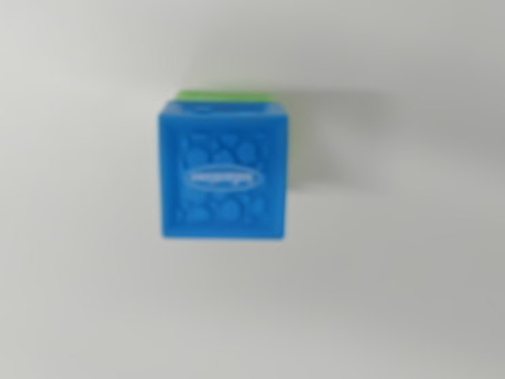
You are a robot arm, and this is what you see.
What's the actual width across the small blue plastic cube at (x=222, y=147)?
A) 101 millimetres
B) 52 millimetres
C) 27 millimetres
B
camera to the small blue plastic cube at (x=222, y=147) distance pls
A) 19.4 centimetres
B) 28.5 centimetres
B
